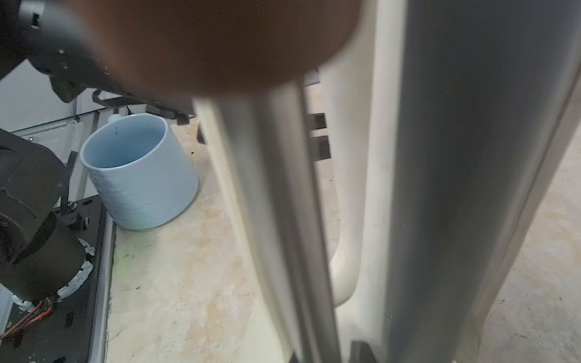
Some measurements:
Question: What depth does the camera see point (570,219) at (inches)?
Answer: ~13.1 in

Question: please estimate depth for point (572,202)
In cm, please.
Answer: ~34.6 cm

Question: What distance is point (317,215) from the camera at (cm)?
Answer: ~6.8 cm

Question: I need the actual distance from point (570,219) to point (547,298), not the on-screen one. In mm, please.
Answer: ~97 mm

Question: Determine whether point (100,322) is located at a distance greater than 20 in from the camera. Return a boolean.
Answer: false

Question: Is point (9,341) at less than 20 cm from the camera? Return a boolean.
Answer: false

